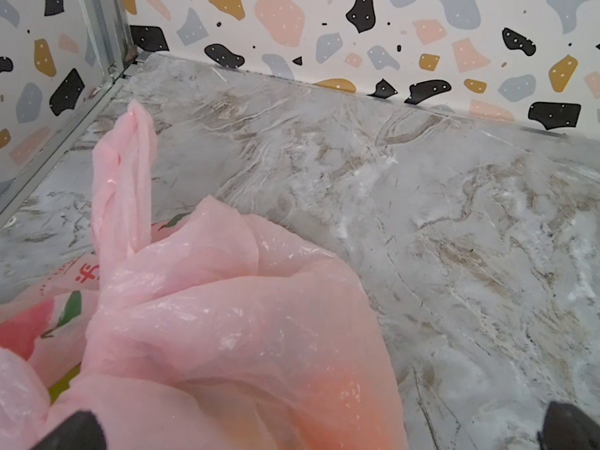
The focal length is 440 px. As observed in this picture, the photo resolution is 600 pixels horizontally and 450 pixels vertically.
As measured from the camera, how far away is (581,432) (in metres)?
0.082

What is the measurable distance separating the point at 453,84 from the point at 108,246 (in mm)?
411

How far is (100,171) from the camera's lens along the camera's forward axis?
0.245 meters

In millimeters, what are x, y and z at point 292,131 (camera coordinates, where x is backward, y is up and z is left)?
(-440, 89, 6)

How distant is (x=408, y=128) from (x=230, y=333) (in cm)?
32.8

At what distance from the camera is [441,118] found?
470 mm

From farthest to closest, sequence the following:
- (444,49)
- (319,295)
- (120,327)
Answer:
(444,49) > (319,295) > (120,327)

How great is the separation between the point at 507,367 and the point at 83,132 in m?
0.413

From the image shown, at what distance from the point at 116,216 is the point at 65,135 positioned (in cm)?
30.7

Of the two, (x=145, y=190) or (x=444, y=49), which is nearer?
(x=145, y=190)

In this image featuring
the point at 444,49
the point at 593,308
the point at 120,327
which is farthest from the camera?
the point at 444,49

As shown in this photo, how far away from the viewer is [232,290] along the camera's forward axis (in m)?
0.197

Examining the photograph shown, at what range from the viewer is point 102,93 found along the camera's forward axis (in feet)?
1.578

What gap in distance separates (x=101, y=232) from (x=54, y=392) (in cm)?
6.9

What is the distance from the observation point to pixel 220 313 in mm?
193

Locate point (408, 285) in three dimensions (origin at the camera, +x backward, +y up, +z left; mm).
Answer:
(-339, -42, -84)

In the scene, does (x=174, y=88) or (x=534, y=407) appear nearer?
(x=534, y=407)

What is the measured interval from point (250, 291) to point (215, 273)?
29 mm

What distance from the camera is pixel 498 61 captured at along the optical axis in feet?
1.502

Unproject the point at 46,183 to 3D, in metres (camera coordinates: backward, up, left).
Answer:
(-0.385, 0.035, 0.212)

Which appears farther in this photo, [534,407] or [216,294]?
[534,407]

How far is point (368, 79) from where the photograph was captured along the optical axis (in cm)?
50.3

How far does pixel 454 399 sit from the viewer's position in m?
0.290
